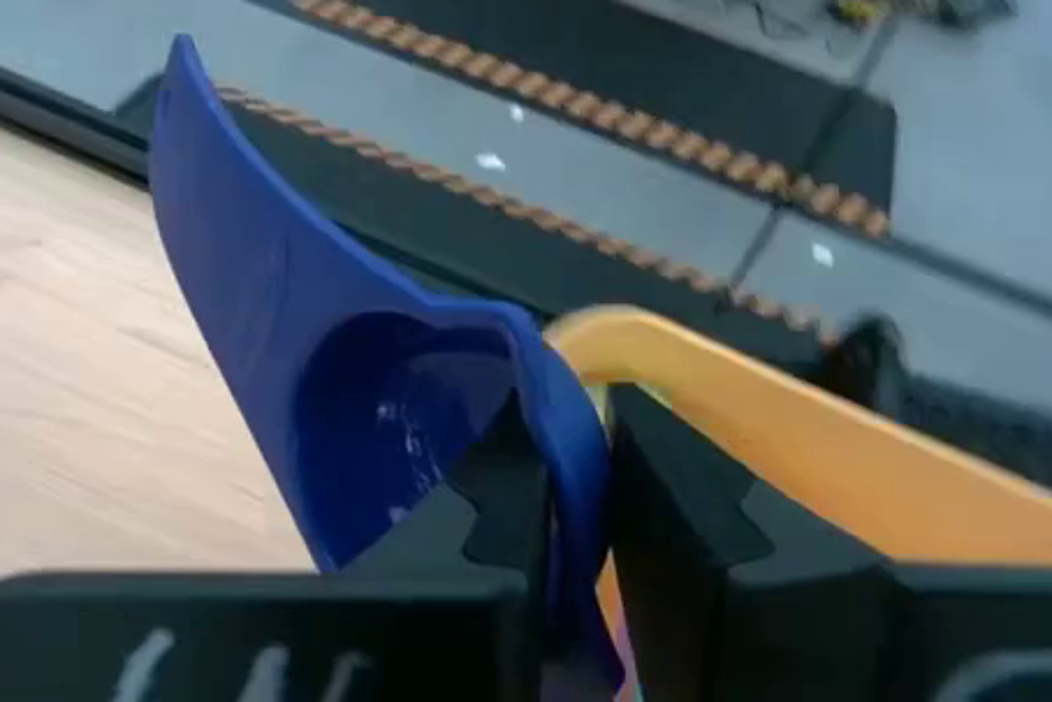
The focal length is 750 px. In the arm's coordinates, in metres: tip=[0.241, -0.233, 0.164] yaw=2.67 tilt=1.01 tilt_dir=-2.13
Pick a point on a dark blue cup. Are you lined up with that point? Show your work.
Dark blue cup: pixel (362, 425)
Spot straight below the gripper: (451, 659)
Gap right in the image: about -0.030 m
Gap up in the image: about 0.001 m
Image right, in the arm's axes = (cos(yaw), sin(yaw)) = (cos(2.67), sin(2.67)) = (-0.891, 0.454)
Image up, in the arm's axes = (-sin(yaw), cos(yaw)) = (-0.454, -0.891)
Move = gap right * image right + gap up * image up = -0.030 * (-0.891, 0.454) + 0.001 * (-0.454, -0.891) = (0.026, -0.015) m
Goal = tip + move = (0.241, -0.233) + (0.026, -0.015) = (0.267, -0.248) m
Distance to move = sqrt(0.026^2 + (-0.015)^2) = 0.030 m
Lined up (within 0.02 m)? 0.030 >= 0.02, so no
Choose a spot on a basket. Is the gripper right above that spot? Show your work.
Basket: pixel (858, 457)
Spot straight below the gripper: (451, 659)
Gap right in the image: about 0.123 m
Gap up in the image: about 0.051 m
Image right, in the arm's axes = (cos(yaw), sin(yaw)) = (cos(2.67), sin(2.67)) = (-0.891, 0.454)
Image up, in the arm's axes = (-sin(yaw), cos(yaw)) = (-0.454, -0.891)
Move = gap right * image right + gap up * image up = 0.123 * (-0.891, 0.454) + 0.051 * (-0.454, -0.891) = (-0.133, 0.010) m
Goal = tip + move = (0.241, -0.233) + (-0.133, 0.010) = (0.108, -0.223) m
Distance to move = sqrt((-0.133)^2 + 0.010^2) = 0.133 m
Lined up (within 0.02 m)? 0.133 >= 0.02, so no
